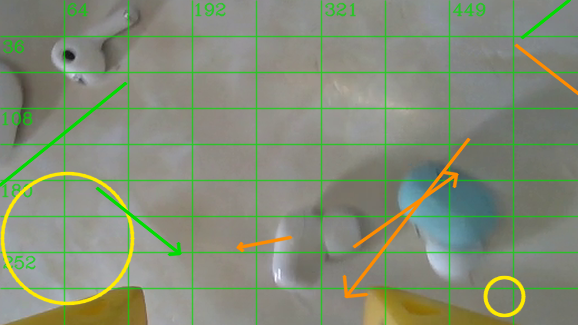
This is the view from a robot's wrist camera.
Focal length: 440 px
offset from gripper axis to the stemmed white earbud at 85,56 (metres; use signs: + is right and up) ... [-0.054, +0.036]
